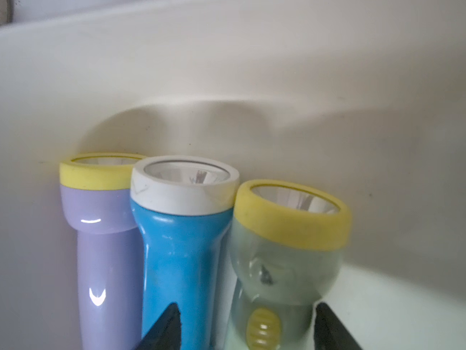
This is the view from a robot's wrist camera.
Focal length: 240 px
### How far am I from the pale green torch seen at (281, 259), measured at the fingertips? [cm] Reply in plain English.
From the end effector fingertips to the pale green torch seen at (281, 259) it is 3.1 centimetres.

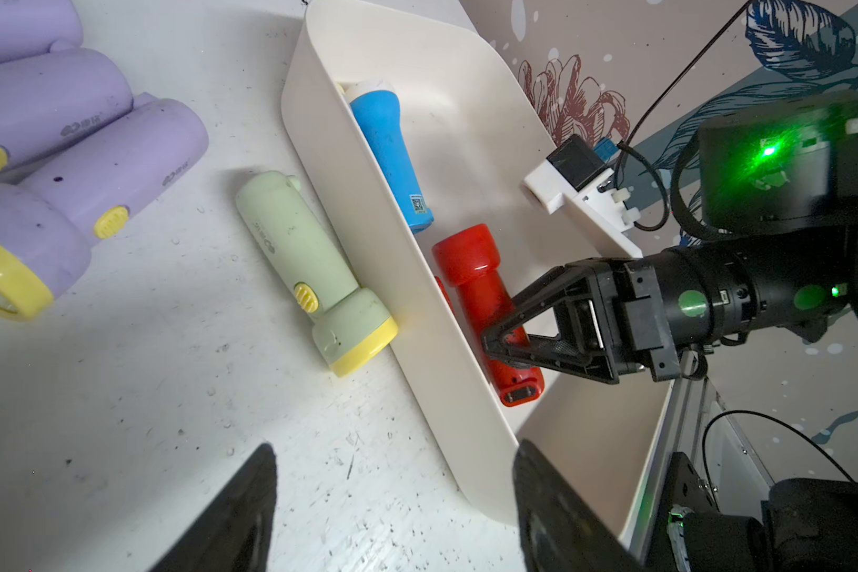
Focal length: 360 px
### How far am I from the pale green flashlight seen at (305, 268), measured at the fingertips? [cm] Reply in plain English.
From the end effector fingertips to the pale green flashlight seen at (305, 268) it is 12.5 centimetres.

